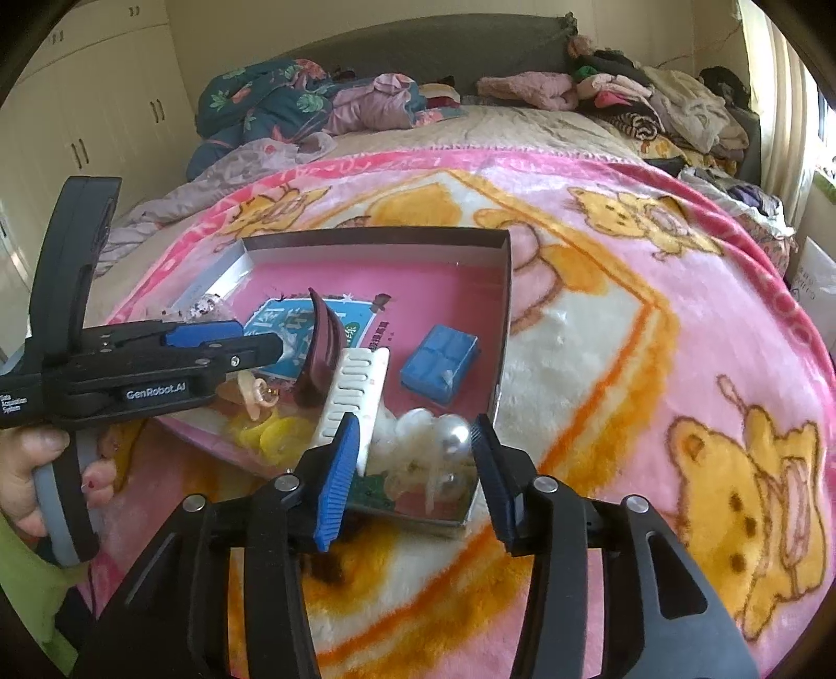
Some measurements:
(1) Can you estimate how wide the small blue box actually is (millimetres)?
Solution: 30mm
